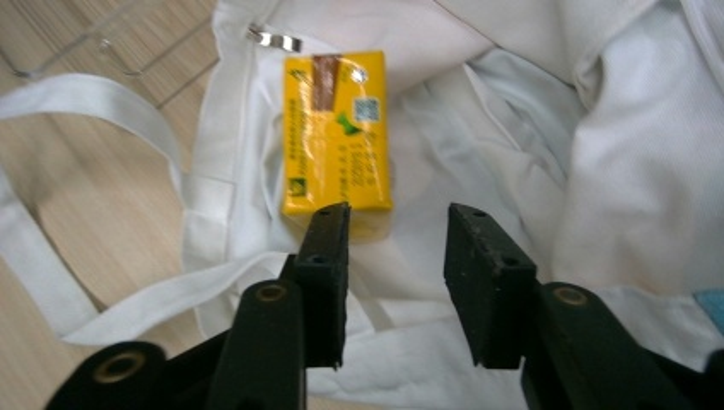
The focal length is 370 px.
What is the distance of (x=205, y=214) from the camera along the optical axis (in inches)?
9.03

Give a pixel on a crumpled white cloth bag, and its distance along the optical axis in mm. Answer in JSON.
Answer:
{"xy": [554, 146], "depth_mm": 228}

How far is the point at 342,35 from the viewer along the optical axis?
0.755 feet

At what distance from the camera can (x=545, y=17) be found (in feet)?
0.616

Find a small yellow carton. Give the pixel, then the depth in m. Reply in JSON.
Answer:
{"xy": [338, 130], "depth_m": 0.137}

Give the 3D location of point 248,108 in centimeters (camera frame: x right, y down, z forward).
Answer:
(-7.0, -6.1, 23.1)

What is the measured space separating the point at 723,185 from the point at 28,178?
1.249 ft

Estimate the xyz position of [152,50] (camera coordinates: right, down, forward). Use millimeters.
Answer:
(-149, -112, 264)

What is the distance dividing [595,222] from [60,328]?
11.62 inches

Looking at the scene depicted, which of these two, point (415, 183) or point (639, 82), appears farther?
point (415, 183)

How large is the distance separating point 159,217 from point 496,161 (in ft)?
0.719

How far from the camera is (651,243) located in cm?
14.7

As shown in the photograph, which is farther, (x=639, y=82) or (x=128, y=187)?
(x=128, y=187)

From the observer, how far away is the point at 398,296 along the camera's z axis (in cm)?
22.4

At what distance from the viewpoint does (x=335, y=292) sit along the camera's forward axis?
7.4cm

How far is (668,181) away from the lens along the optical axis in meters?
0.143

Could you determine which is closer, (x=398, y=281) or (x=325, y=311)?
(x=325, y=311)

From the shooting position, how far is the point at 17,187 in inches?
9.94

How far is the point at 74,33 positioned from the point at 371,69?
0.263 meters
